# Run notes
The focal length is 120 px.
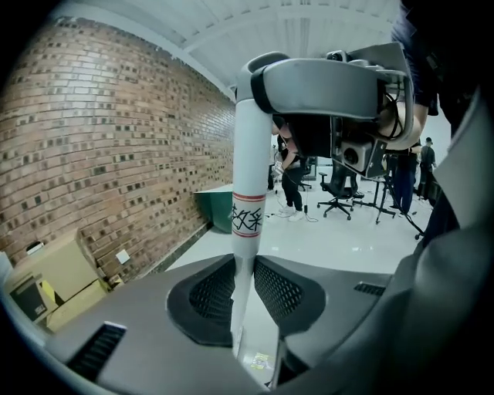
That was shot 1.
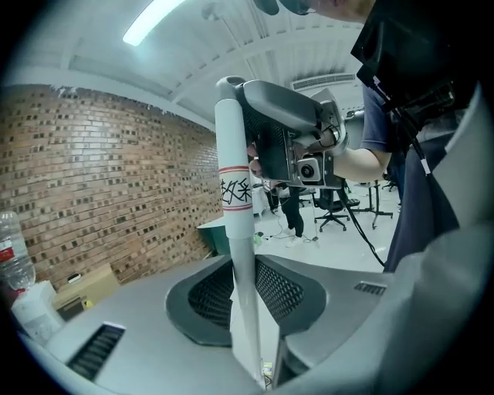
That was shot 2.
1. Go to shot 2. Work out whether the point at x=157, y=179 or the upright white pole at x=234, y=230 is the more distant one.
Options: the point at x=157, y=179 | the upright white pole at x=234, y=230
the point at x=157, y=179
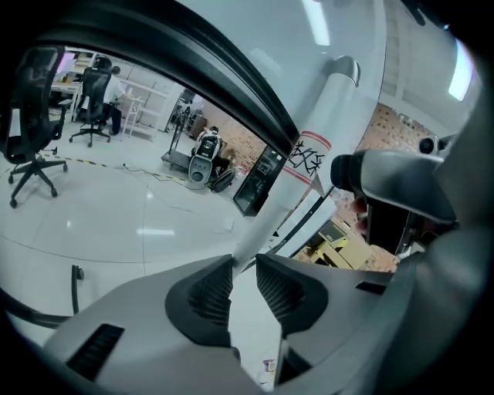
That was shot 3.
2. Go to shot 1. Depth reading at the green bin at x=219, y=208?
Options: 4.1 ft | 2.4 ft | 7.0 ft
4.1 ft
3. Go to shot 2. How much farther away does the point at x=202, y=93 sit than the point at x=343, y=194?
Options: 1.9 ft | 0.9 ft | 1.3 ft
0.9 ft
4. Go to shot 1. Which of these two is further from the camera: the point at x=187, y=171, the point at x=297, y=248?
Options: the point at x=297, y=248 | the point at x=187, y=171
the point at x=187, y=171
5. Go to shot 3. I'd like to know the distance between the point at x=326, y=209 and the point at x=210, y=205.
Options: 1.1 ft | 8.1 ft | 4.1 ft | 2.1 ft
4.1 ft
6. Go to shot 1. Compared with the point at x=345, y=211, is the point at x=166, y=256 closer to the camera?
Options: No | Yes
Yes
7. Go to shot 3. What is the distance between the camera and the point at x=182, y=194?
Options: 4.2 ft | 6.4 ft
4.2 ft
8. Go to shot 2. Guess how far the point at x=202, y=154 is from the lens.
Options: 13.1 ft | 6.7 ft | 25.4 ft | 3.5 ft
6.7 ft
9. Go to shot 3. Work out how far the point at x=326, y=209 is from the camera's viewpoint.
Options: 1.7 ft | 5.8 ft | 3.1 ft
3.1 ft
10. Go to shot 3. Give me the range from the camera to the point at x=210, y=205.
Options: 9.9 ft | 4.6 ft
4.6 ft
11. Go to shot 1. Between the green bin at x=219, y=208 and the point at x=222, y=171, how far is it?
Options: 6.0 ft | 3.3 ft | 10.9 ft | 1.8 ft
3.3 ft
